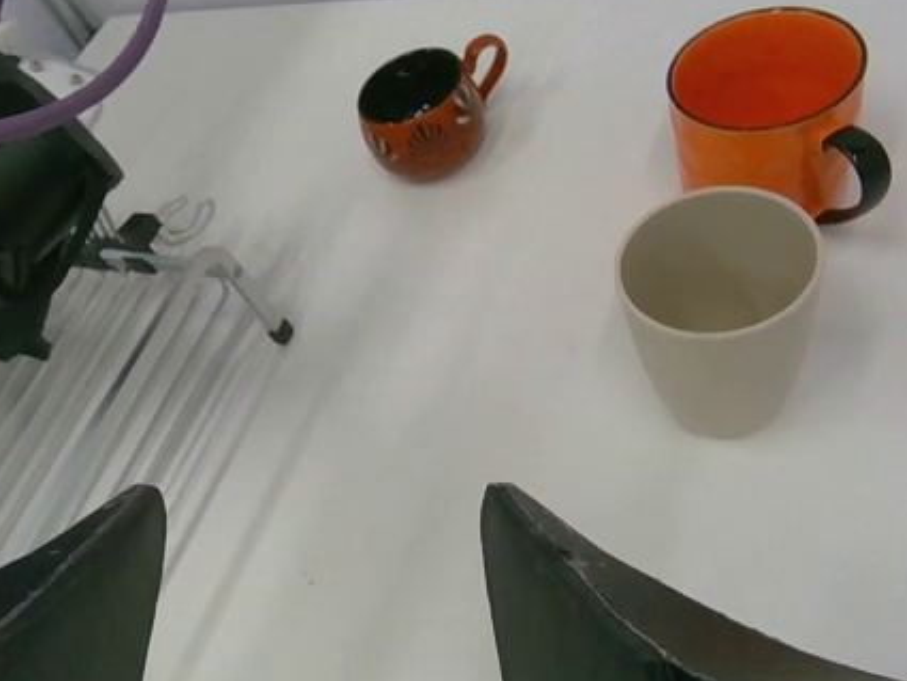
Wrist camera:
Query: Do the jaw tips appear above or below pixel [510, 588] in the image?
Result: above
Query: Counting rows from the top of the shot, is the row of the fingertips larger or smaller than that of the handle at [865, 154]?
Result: larger
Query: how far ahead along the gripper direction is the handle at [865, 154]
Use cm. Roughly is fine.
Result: 23 cm
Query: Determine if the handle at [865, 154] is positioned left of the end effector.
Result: no
